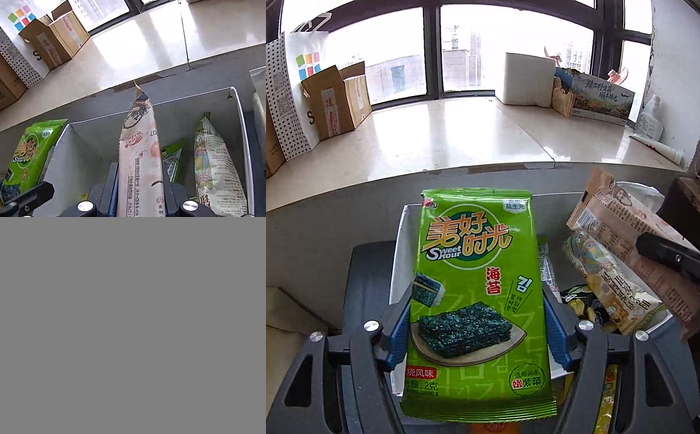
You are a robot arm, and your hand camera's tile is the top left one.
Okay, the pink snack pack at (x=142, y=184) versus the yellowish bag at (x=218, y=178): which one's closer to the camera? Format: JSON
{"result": "pink snack pack"}
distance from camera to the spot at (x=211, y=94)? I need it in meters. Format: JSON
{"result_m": 0.235}
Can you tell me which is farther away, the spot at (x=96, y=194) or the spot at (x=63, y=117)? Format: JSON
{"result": "spot at (x=63, y=117)"}
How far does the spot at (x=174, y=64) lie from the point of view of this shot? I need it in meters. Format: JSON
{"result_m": 0.309}
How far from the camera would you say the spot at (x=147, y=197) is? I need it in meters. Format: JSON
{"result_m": 0.078}
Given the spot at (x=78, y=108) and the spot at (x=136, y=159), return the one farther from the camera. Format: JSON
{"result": "spot at (x=78, y=108)"}
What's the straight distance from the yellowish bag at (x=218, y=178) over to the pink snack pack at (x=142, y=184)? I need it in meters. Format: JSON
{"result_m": 0.138}
